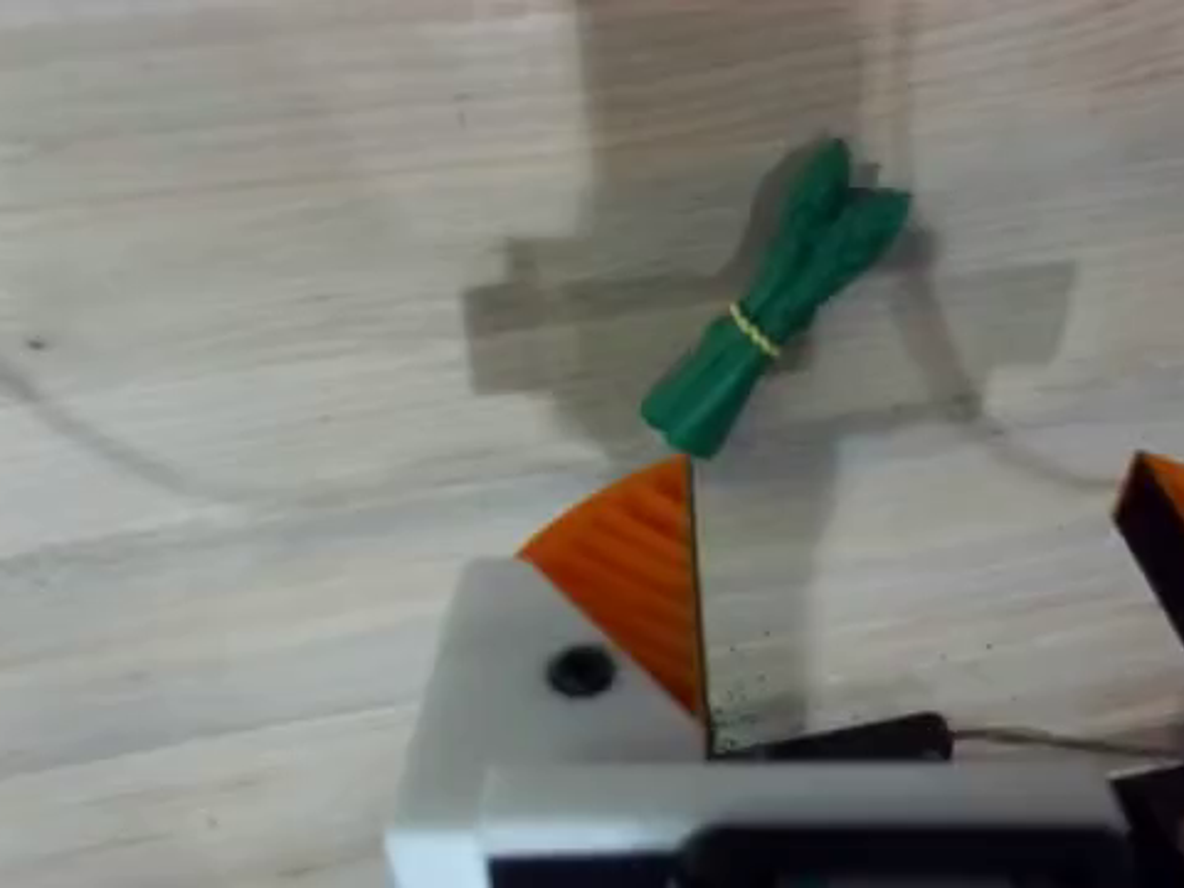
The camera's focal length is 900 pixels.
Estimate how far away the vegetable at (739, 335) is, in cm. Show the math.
Real size ≈ 8.7 cm
Opposite edges: (661, 433), (860, 187)
Size in the image = √((860 - 661)² + (433 - 187)²) = 316 px
Distance = focal length × real size / size in the image = 900 × 8.7 / 316 = 24.8 cm
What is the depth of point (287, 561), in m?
0.288
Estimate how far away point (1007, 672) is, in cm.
37.0
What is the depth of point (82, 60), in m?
0.213
